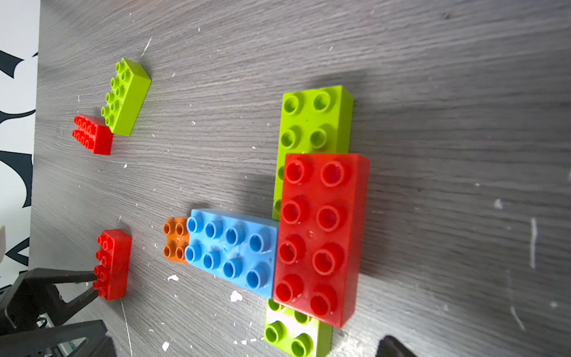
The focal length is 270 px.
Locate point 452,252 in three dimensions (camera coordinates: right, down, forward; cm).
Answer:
(6.9, 3.0, 12.3)

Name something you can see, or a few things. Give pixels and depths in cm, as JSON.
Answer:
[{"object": "blue brick", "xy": [233, 255], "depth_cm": 14.0}, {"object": "red brick", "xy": [321, 235], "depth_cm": 11.4}, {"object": "lime green brick", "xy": [317, 119], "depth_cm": 13.6}, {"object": "orange-brown square brick", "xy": [176, 245], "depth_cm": 19.4}]

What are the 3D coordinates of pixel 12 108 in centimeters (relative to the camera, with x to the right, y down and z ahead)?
(-60.1, -14.6, 52.6)

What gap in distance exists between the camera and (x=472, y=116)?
0.403ft

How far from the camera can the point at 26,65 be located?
0.537m

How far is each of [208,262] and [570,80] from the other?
6.55 inches

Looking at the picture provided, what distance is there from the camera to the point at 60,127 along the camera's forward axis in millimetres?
434

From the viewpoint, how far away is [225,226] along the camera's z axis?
144mm

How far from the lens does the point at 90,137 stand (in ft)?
1.001

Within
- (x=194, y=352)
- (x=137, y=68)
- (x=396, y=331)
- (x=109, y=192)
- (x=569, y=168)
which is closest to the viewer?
(x=569, y=168)

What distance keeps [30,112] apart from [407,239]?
30.75 inches

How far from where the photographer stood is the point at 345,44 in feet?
0.505

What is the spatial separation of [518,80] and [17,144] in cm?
81.3

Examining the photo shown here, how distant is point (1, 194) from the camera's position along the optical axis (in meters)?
0.527

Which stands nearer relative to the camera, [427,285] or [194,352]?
[427,285]

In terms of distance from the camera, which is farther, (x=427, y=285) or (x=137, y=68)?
(x=137, y=68)

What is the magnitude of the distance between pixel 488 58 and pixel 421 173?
0.047 meters

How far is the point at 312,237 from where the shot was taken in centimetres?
11.6
